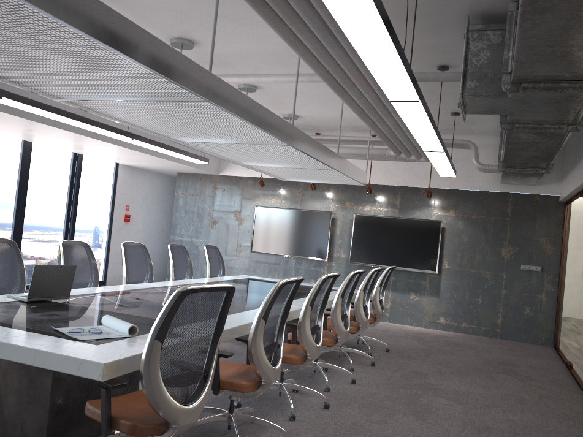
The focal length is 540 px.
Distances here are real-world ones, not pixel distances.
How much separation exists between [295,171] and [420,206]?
11.1 feet

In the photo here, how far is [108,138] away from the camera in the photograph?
8.16 metres

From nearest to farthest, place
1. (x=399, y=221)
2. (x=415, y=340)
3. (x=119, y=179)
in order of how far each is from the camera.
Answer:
(x=415, y=340)
(x=399, y=221)
(x=119, y=179)

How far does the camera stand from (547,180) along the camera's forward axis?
922 cm

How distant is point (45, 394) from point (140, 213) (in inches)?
363

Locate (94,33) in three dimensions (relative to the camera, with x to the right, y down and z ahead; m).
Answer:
(-0.96, -0.90, 2.65)

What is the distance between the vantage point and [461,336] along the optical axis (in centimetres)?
925

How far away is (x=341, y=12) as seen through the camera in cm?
243

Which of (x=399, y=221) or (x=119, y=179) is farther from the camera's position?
(x=119, y=179)

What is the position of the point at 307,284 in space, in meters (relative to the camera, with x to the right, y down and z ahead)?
(0.23, 0.95, 7.87)

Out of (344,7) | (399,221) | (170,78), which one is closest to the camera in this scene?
(344,7)

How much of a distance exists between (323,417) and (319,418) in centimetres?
5

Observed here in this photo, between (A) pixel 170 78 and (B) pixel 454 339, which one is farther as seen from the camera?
(B) pixel 454 339

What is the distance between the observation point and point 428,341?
27.7 feet

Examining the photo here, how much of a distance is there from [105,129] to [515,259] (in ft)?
22.7

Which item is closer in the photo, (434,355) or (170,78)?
(170,78)

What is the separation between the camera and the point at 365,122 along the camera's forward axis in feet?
20.3

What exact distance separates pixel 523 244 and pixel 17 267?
7807 millimetres

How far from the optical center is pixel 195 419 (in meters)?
2.74

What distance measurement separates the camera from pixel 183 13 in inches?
195

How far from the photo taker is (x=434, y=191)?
9855 millimetres

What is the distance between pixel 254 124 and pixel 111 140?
455cm

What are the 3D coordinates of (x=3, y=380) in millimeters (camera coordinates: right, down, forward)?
(-1719, 966, 3254)
